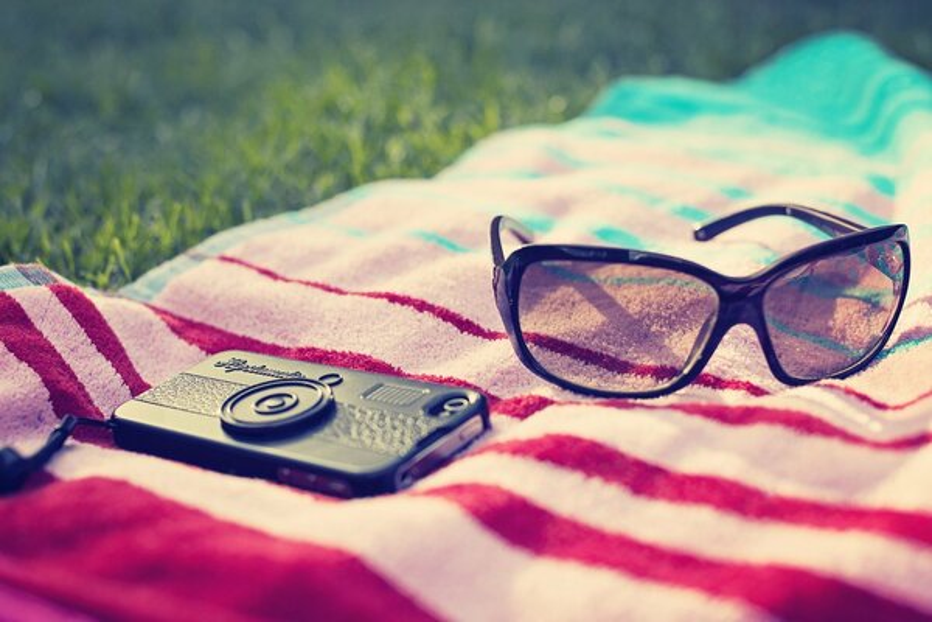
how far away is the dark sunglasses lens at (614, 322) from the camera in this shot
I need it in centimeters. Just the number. 55.4
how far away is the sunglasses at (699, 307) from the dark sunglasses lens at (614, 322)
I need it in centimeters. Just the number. 3.3
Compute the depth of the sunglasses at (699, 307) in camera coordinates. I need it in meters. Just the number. 0.535
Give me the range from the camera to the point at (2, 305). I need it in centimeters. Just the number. 55.2
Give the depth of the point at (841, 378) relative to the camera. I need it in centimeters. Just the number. 53.3
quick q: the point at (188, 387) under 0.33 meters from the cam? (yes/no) No.
